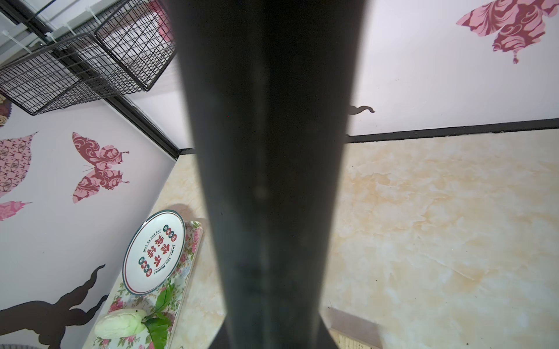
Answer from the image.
[INFO] camera range to point 146,199: 69cm
[INFO] camera range to point 152,51: 42cm
[INFO] camera range to point 127,323: 41cm
[INFO] camera range to point 339,328: 33cm
[INFO] camera range to point 496,59: 36cm
